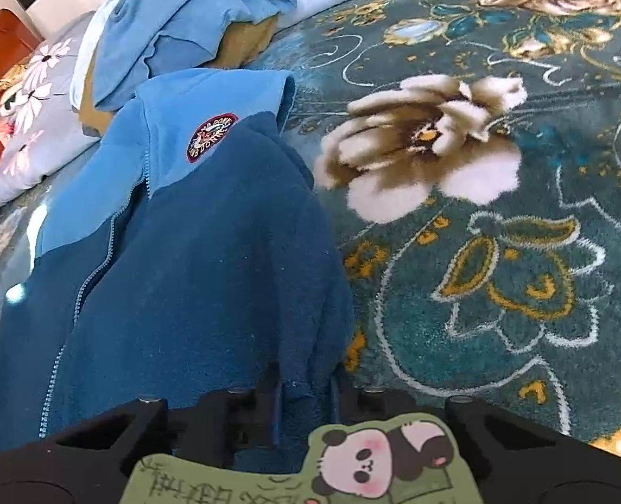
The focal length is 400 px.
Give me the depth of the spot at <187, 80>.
about 0.379 metres
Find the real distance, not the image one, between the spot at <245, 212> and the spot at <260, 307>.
about 0.051 metres
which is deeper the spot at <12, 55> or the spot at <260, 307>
the spot at <12, 55>
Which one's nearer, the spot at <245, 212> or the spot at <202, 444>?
the spot at <202, 444>
